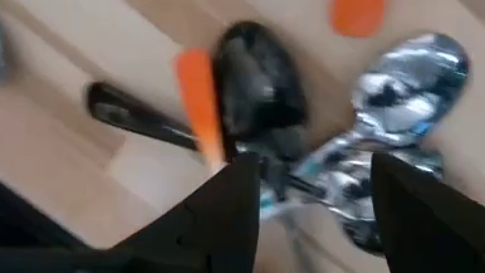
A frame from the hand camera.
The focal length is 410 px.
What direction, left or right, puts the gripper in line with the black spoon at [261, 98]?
Left

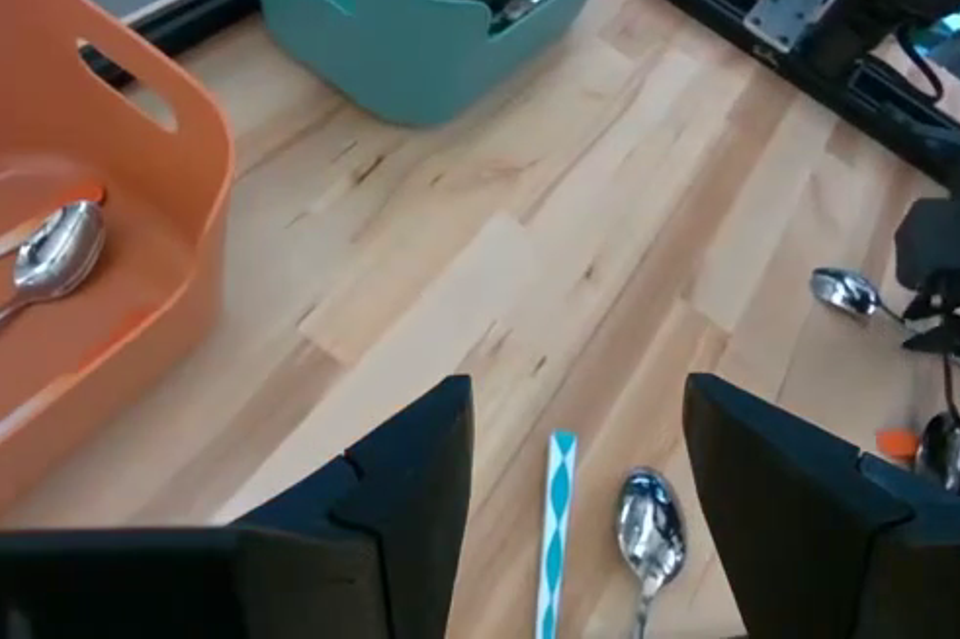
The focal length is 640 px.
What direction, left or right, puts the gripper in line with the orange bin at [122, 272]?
Left

